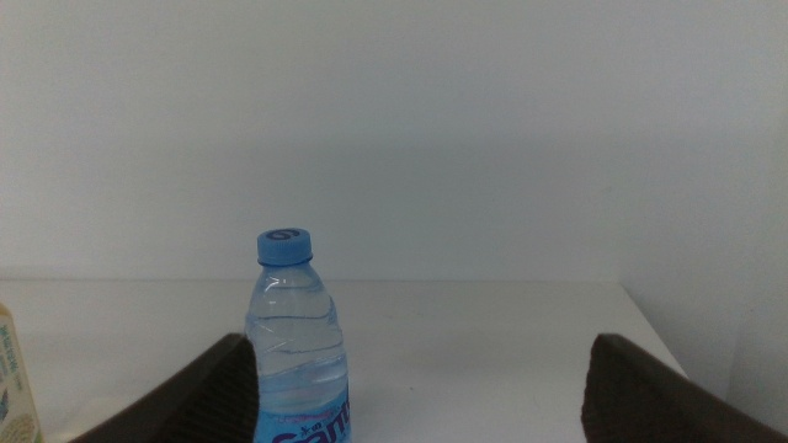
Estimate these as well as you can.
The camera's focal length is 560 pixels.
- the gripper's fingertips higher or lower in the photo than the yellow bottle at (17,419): higher
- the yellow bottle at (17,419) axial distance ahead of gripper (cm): 18
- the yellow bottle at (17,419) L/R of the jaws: left
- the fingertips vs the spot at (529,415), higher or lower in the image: higher
